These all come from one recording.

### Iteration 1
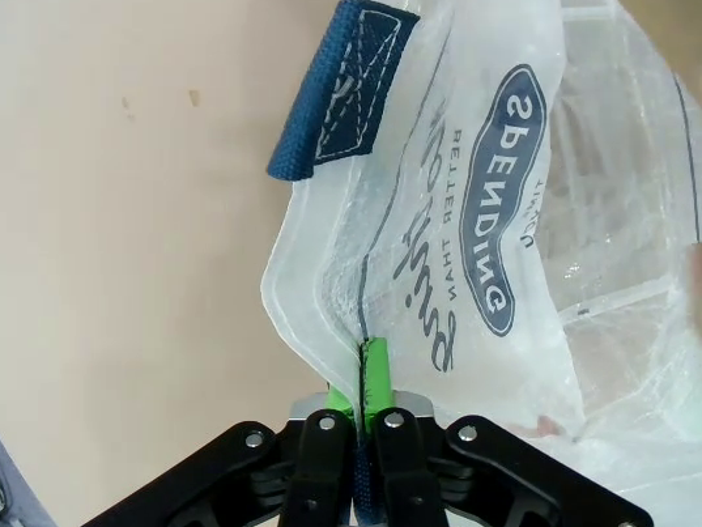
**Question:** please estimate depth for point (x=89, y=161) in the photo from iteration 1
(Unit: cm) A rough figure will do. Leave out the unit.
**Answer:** 33


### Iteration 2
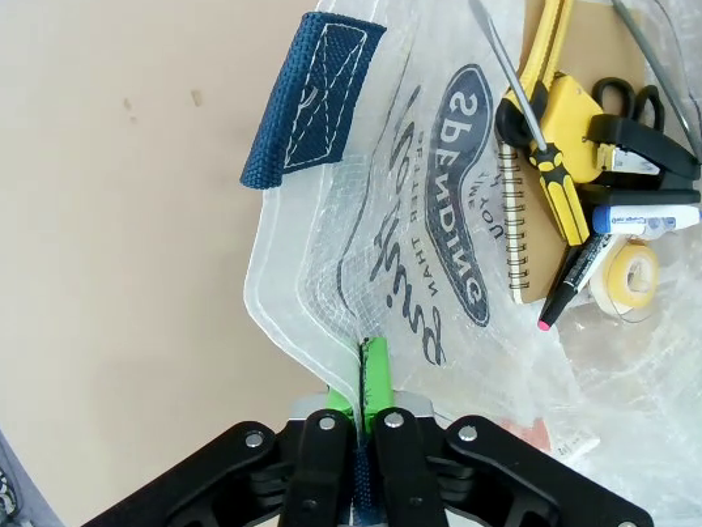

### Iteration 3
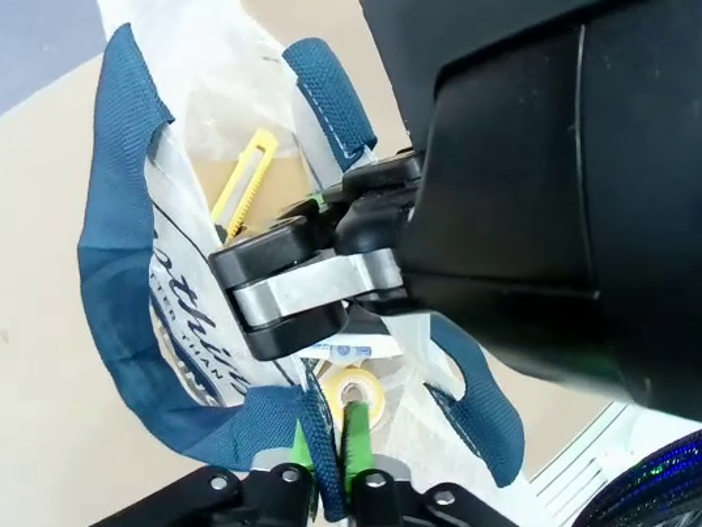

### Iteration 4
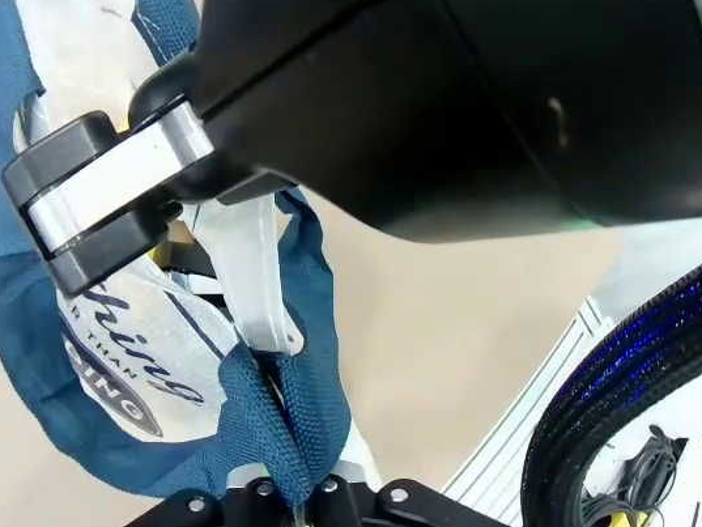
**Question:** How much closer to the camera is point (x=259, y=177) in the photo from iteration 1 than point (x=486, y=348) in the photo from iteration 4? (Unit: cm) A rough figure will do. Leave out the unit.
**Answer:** 9

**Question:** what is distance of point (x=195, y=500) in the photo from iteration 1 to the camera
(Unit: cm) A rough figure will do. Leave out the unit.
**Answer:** 9

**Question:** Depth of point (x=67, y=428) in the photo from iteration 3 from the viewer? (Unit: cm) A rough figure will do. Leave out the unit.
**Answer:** 37

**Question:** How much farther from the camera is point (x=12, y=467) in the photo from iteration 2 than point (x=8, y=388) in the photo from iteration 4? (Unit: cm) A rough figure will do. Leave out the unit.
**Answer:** 105

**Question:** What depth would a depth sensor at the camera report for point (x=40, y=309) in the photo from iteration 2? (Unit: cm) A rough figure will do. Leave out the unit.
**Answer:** 37

